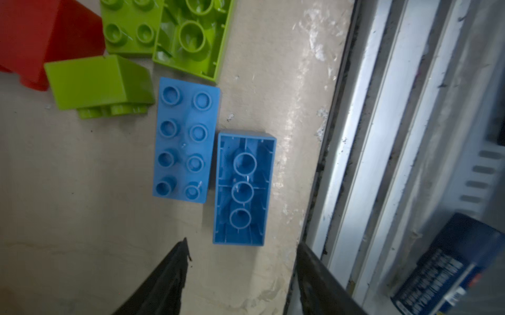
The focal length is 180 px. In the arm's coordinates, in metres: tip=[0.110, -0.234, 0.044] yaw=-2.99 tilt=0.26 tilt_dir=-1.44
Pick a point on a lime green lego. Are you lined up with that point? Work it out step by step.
Lime green lego: pixel (100, 85)
Spot straight below the gripper: (240, 235)
Gap right in the image ≈ -0.063 m
Gap up in the image ≈ 0.080 m
Image right, in the arm's axes = (cos(yaw), sin(yaw)) = (cos(-2.99), sin(-2.99)) = (-0.989, -0.151)
Image up, in the arm's axes = (-sin(yaw), cos(yaw)) = (0.151, -0.989)
Move = gap right * image right + gap up * image up = -0.063 * (-0.989, -0.151) + 0.080 * (0.151, -0.989) = (0.074, -0.070) m
Target = tip + move = (0.110, -0.234) + (0.074, -0.070) = (0.184, -0.304) m
Length of the move = sqrt(0.074^2 + (-0.070)^2) = 0.102 m
Lined up (within 0.02 m)? 0.102 >= 0.02, so no
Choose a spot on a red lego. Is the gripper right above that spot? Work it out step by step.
Red lego: pixel (48, 30)
Spot straight below the gripper: (240, 235)
Gap right in the image ≈ -0.081 m
Gap up in the image ≈ 0.101 m
Image right, in the arm's axes = (cos(yaw), sin(yaw)) = (cos(-2.99), sin(-2.99)) = (-0.989, -0.151)
Image up, in the arm's axes = (-sin(yaw), cos(yaw)) = (0.151, -0.989)
Move = gap right * image right + gap up * image up = -0.081 * (-0.989, -0.151) + 0.101 * (0.151, -0.989) = (0.095, -0.088) m
Target = tip + move = (0.110, -0.234) + (0.095, -0.088) = (0.205, -0.322) m
Length of the move = sqrt(0.095^2 + (-0.088)^2) = 0.129 m
Lined up (within 0.02 m)? 0.129 >= 0.02, so no
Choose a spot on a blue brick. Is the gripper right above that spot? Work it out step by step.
Blue brick: pixel (188, 102)
Spot straight below the gripper: (240, 235)
Gap right in the image ≈ -0.028 m
Gap up in the image ≈ 0.074 m
Image right, in the arm's axes = (cos(yaw), sin(yaw)) = (cos(-2.99), sin(-2.99)) = (-0.989, -0.151)
Image up, in the arm's axes = (-sin(yaw), cos(yaw)) = (0.151, -0.989)
Move = gap right * image right + gap up * image up = -0.028 * (-0.989, -0.151) + 0.074 * (0.151, -0.989) = (0.039, -0.069) m
Target = tip + move = (0.110, -0.234) + (0.039, -0.069) = (0.149, -0.303) m
Length of the move = sqrt(0.039^2 + (-0.069)^2) = 0.079 m
Lined up (within 0.02 m)? 0.079 >= 0.02, so no
